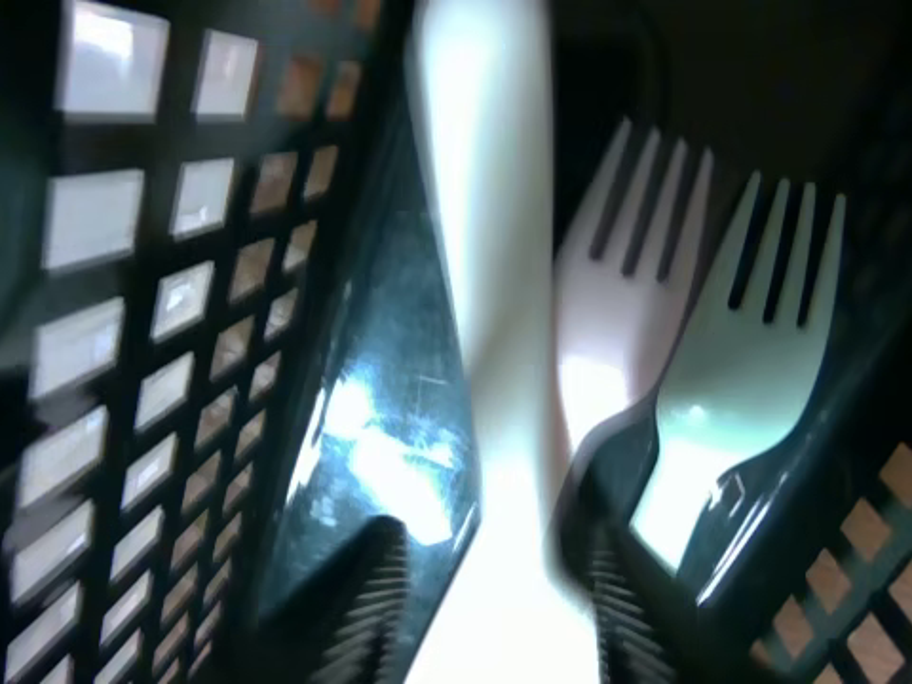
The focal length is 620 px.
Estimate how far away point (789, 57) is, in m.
0.100
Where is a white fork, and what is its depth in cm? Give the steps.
Location: (622, 310)
Edges: (556, 277), (685, 308)
Span in the image = sqrt((685 - 556)**2 + (308 - 277)**2) = 133 px
Physical span ~ 2.3 cm
Distance = focal length * physical span / span in the image = 620 * 2.3 / 133 = 10.7 cm
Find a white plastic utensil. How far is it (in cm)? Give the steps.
Location: (736, 390)
Edges: (678, 349), (804, 403)
Span in the image = sqrt((804 - 678)**2 + (403 - 349)**2) = 137 px
Physical span ~ 2.4 cm
Distance = focal length * physical span / span in the image = 620 * 2.4 / 137 = 10.9 cm
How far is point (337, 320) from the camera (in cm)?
12.4
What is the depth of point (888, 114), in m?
0.104
